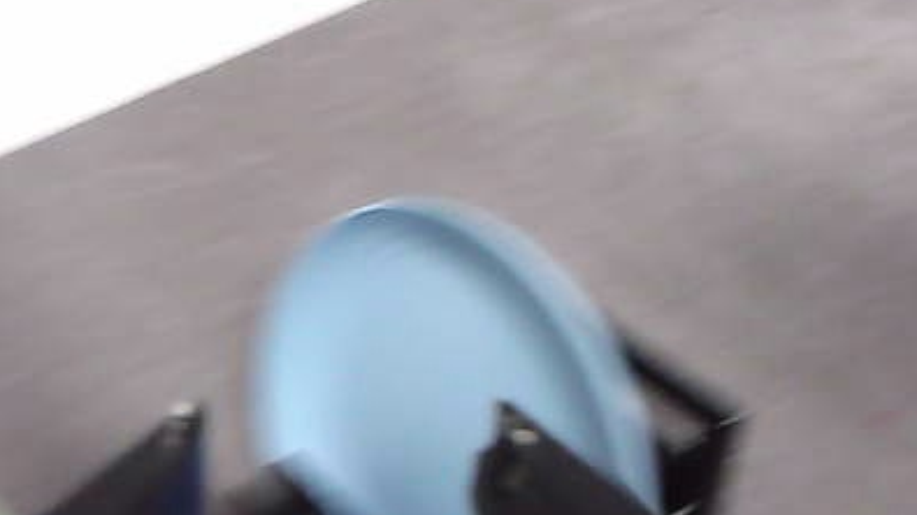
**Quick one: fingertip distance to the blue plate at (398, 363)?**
33.0 centimeters.

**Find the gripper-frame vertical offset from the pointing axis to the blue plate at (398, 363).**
14.6 centimeters down.

